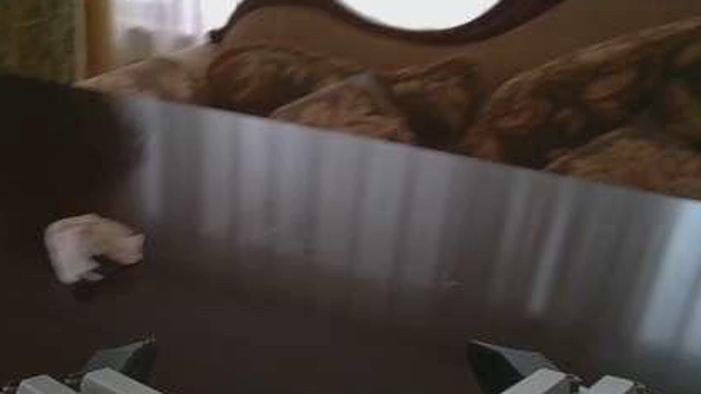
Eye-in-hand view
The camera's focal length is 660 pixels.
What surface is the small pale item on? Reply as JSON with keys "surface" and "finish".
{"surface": "dark table", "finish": "shiny"}
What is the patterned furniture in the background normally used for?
Sitting on
Jaw opening for the thing located at (91,245)?
4.1 cm
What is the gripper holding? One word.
Nothing
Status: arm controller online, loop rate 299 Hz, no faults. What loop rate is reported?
299 Hz
